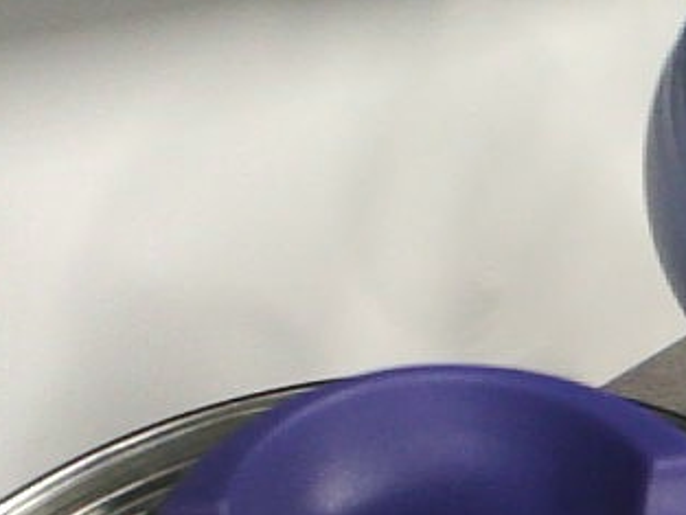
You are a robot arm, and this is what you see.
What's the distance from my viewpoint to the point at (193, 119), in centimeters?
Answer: 37.5 cm.
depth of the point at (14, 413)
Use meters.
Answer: Close to 0.373 m.
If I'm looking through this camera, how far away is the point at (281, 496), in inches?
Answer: Roughly 4.1 in.
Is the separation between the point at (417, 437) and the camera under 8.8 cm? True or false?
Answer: false
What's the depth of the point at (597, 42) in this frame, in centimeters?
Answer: The camera is 49.6 cm from the point at (597, 42).
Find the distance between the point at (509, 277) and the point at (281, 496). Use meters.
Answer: The distance is about 0.424 m.
